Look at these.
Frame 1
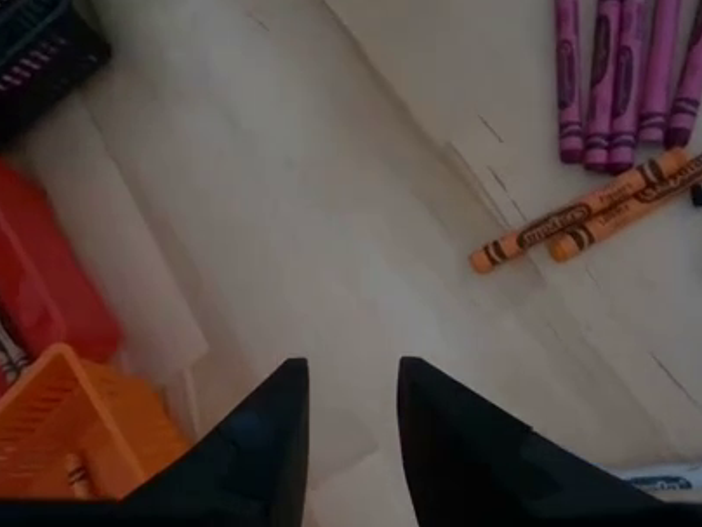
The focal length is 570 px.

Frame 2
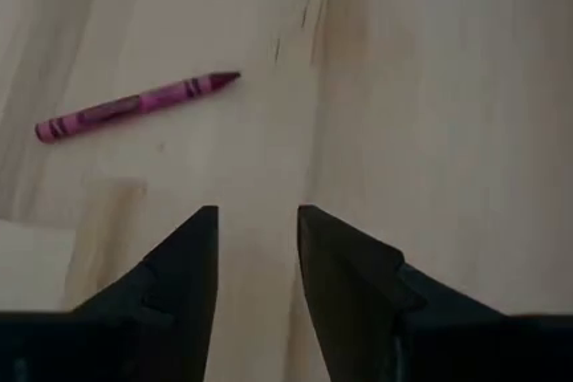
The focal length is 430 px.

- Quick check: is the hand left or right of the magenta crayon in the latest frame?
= right
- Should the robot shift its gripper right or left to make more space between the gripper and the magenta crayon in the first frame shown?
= left
